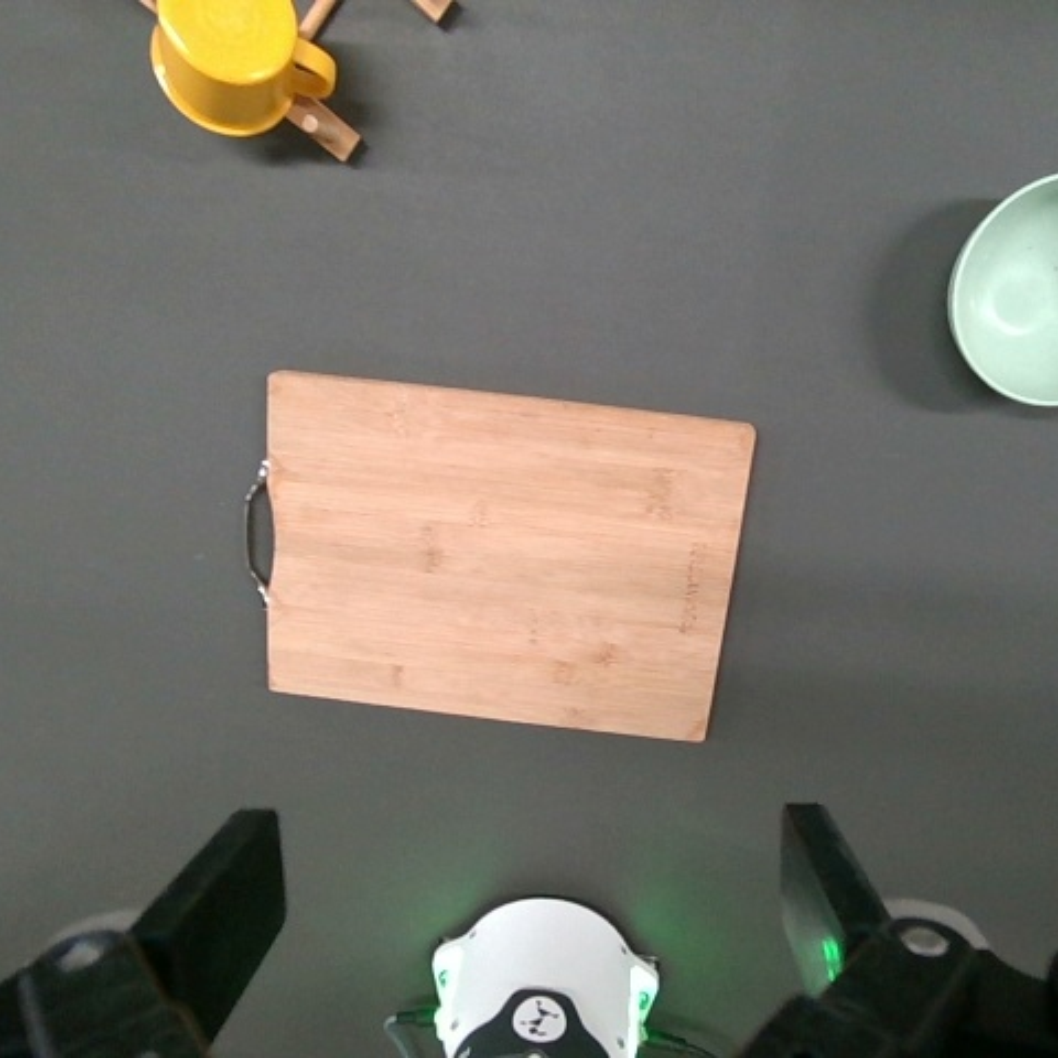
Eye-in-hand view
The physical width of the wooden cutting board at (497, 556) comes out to 32.4 centimetres.
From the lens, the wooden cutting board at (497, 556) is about 60.2 centimetres away.
